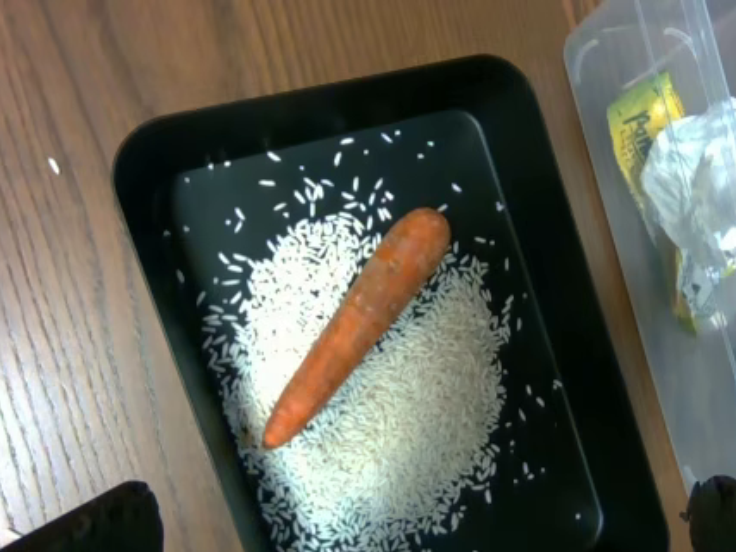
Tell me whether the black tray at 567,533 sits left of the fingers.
No
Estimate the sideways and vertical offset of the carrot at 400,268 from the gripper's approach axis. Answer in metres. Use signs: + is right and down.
(-0.009, 0.021)
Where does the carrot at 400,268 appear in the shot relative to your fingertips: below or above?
Above
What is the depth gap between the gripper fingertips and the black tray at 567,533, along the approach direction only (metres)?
0.149
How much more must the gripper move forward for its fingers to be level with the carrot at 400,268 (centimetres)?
16.3
